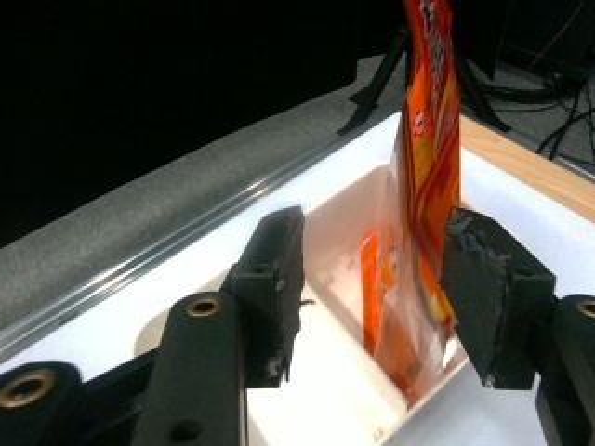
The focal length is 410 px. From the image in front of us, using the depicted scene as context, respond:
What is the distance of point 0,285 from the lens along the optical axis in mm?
1281

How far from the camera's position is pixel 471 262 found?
83mm

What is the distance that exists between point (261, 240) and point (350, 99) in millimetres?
1609

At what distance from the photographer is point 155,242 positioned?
128.9 cm

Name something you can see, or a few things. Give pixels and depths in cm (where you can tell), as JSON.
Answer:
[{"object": "bin", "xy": [331, 214], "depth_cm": 31.4}, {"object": "tall orange packet", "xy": [428, 140]}, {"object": "smaller orange packet", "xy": [369, 279]}]

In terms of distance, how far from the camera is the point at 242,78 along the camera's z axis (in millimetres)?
1212

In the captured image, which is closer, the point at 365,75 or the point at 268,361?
the point at 268,361

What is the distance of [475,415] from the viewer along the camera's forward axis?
0.900 feet

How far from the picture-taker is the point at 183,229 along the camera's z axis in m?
1.308

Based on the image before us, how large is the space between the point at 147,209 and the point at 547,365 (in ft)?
4.679

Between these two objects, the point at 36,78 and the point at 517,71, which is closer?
the point at 36,78

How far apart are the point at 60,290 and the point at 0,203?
29.2cm

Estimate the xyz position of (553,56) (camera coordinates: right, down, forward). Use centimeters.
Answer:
(90.2, -58.9, 134.3)

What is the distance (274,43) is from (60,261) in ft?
3.033

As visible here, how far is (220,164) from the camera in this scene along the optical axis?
147.2 centimetres

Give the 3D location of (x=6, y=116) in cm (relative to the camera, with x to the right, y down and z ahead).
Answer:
(-64.2, -23.8, 95.3)

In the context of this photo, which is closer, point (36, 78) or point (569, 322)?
point (569, 322)

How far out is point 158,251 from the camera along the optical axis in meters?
1.266
